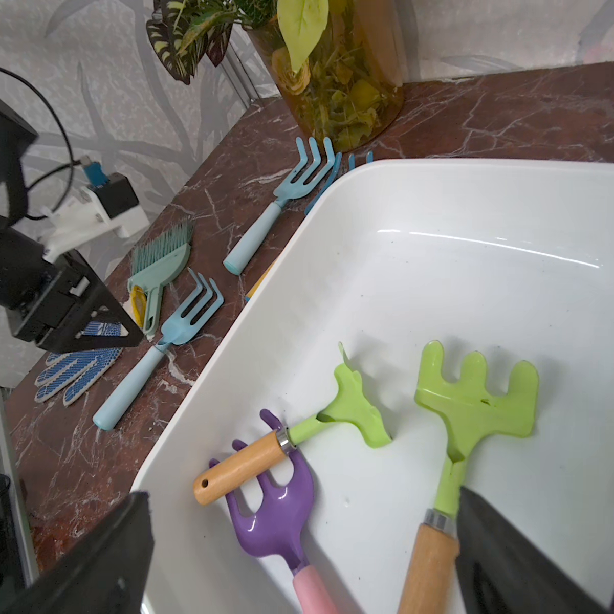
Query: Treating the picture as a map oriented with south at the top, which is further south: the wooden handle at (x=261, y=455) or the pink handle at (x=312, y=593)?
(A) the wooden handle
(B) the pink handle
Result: (A) the wooden handle
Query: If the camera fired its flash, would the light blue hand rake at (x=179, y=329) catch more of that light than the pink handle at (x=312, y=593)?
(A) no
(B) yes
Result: (A) no
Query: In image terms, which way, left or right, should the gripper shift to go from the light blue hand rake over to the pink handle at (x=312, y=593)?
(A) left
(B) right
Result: (B) right
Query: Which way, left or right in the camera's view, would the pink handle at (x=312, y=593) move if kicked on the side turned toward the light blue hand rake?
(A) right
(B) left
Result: (A) right
